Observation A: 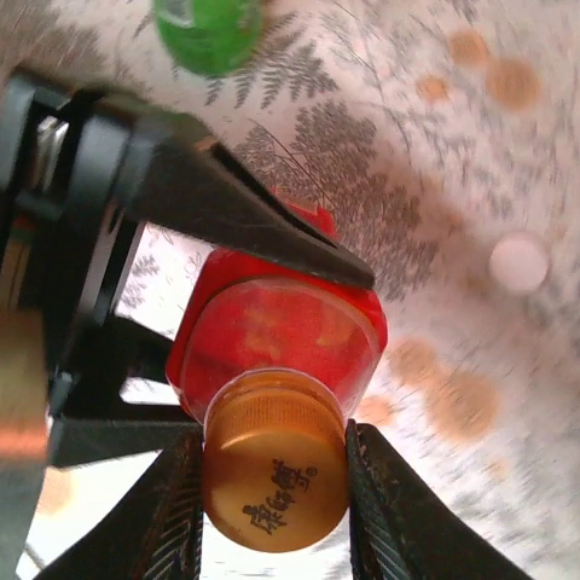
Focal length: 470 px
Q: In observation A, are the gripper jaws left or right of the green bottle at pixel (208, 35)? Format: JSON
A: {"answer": "right"}
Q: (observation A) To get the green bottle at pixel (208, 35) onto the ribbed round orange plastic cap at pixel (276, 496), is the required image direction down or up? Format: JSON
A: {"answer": "down"}
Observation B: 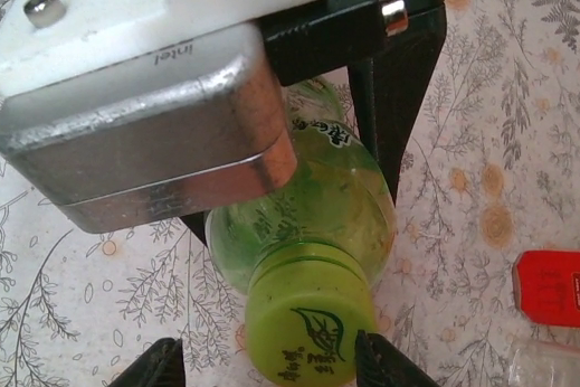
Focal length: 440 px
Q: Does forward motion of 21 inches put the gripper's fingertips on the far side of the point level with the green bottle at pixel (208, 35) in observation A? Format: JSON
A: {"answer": true}
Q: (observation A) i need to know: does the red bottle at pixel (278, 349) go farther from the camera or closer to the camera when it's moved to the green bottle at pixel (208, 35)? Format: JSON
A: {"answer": "farther"}
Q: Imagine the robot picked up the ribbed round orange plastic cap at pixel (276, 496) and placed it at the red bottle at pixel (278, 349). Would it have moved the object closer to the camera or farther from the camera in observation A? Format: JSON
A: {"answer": "farther"}
